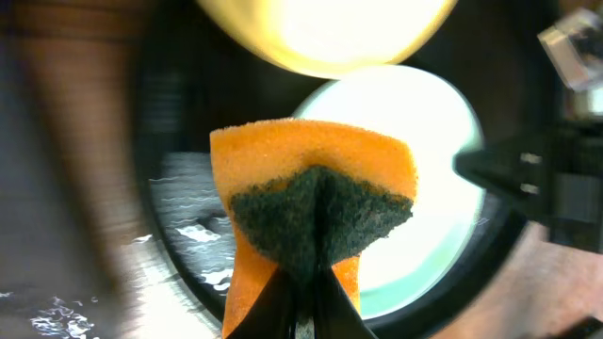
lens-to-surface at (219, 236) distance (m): 0.193
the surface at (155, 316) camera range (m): 0.190
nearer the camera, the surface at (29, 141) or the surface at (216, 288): surface at (29, 141)
